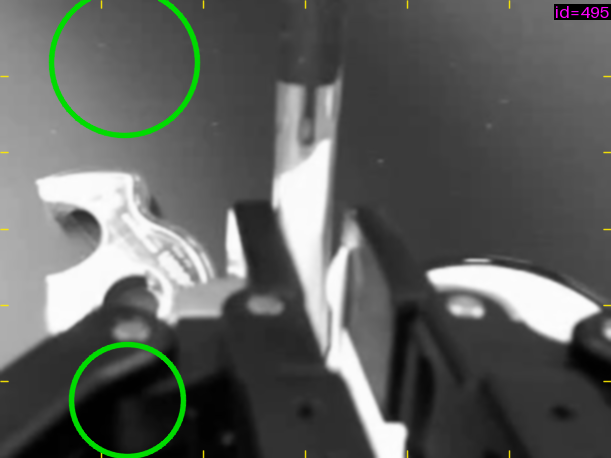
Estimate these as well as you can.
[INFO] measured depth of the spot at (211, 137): 15.1 in
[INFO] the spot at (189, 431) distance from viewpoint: 4.9 in
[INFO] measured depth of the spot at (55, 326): 13.2 in
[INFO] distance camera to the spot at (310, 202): 6.9 in
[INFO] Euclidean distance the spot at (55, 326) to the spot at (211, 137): 4.0 in
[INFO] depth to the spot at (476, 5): 16.1 in
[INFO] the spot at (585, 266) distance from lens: 14.5 in
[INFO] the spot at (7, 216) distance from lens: 14.5 in
